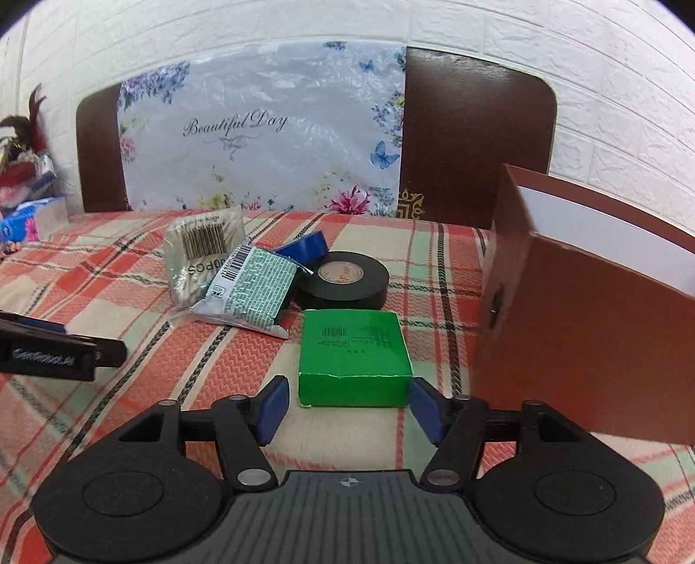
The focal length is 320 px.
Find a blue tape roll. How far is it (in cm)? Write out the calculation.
Pixel: (309, 247)
Opposite edges: (297, 239), (308, 264)
Apparent span = √((308 - 297)² + (264 - 239)²) = 27 px
Physical span ≈ 2.2 cm
Distance from the camera = focal length × physical span / apparent span = 320 × 2.2 / 27 = 26.1 cm
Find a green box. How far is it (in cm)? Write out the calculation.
Pixel: (353, 357)
Opposite edges: (300, 357), (409, 358)
Apparent span = √((409 - 300)² + (358 - 357)²) = 109 px
Physical span ≈ 5.8 cm
Distance from the camera = focal length × physical span / apparent span = 320 × 5.8 / 109 = 17.0 cm
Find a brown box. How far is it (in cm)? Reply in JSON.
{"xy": [587, 318], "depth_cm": 11.2}
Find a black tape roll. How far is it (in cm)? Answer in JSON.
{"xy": [346, 280], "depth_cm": 24.5}
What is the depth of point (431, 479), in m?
0.06
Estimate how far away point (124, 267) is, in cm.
27.7
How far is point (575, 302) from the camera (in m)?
0.11
